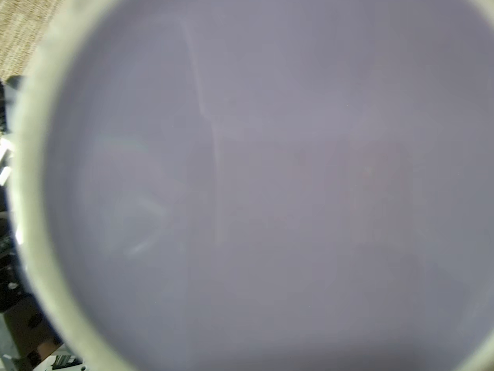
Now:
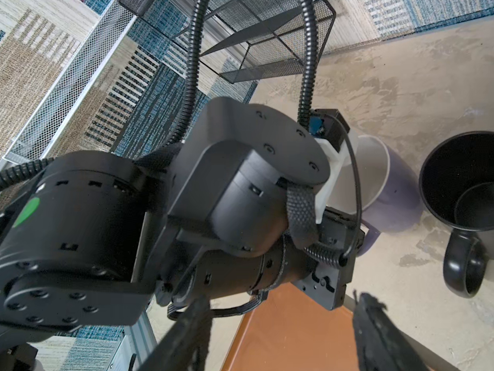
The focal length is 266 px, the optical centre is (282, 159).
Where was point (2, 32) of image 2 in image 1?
out of view
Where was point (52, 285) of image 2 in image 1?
moved
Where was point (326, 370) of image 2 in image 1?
out of view
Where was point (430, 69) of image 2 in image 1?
out of view
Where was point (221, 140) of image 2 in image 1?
moved
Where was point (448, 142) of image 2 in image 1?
out of view
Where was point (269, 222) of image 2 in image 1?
moved
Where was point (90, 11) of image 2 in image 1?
out of view
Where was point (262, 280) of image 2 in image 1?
moved
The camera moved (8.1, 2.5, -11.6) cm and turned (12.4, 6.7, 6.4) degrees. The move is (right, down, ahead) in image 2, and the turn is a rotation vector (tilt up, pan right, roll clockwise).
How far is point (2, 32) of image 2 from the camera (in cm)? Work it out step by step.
In image 1: out of view, so can't triangulate
Estimated depth ≈ 52.9 cm
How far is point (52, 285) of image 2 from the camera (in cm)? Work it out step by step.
In image 1: it moved, so can't triangulate
Estimated depth ≈ 10.6 cm
